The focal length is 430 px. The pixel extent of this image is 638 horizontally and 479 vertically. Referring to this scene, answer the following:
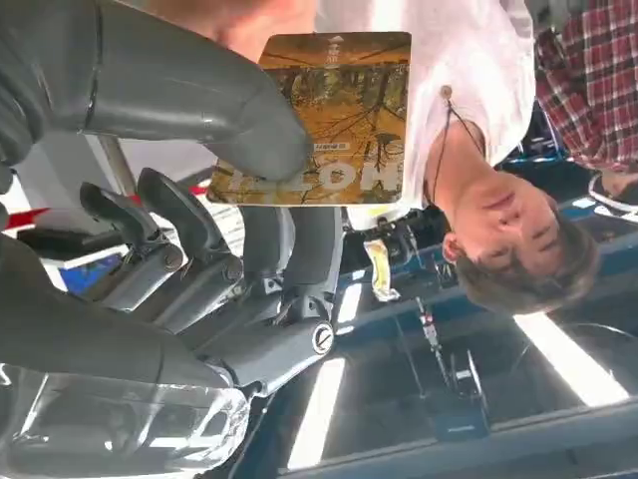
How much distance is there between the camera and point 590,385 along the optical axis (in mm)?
2425

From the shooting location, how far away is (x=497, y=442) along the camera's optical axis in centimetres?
232.4

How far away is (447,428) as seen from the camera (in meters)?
2.05

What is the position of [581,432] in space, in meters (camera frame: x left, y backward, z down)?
(-1.332, -2.225, 0.981)

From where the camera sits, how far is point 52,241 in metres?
1.17

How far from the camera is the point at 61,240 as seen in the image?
1171 millimetres

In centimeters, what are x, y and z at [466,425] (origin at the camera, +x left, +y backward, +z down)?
(-68.5, -203.3, 87.0)

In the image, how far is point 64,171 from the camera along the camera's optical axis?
1.18 m

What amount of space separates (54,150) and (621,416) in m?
2.69

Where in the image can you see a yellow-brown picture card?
[326,111]

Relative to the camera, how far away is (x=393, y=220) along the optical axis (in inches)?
83.51

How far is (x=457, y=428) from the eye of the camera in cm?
204.2
